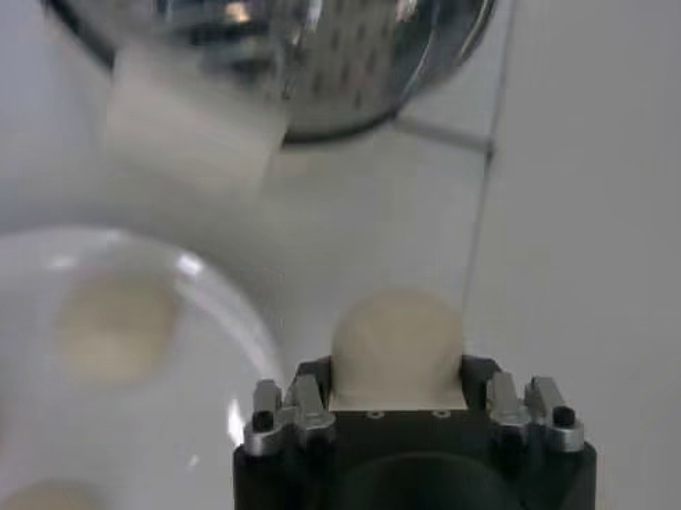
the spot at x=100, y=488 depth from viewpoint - 0.369 meters
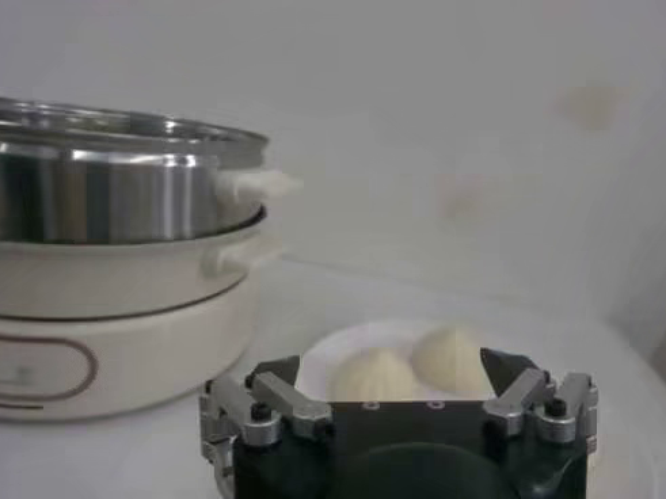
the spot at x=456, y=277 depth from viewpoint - 0.712 meters
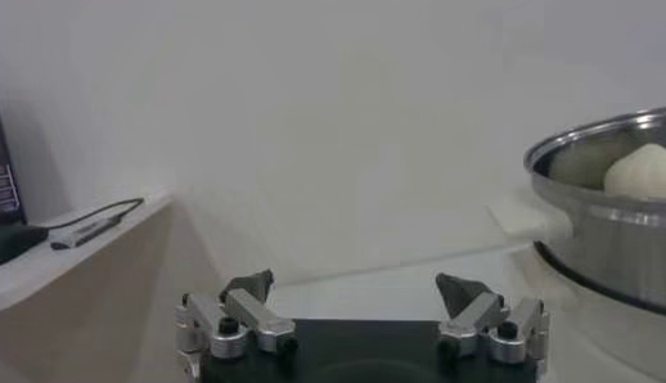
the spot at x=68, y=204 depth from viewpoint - 0.763 meters
